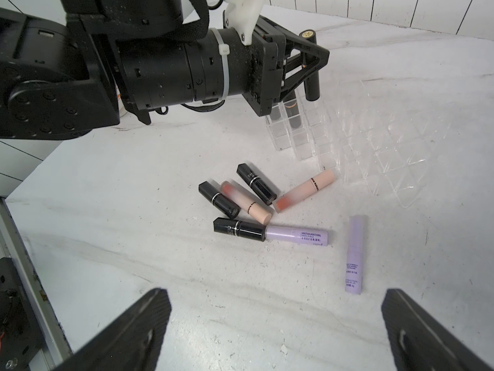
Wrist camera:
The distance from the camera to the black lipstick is 23.9 cm.
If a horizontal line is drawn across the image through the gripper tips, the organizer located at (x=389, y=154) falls above it.
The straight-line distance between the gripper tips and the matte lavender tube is 19.6 cm.
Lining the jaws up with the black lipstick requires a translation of 3.6 cm right and 6.7 cm up.
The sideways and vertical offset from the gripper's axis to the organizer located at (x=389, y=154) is 16.0 cm right and 3.1 cm down.
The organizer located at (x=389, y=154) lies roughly 28.6 cm from the fingertips.
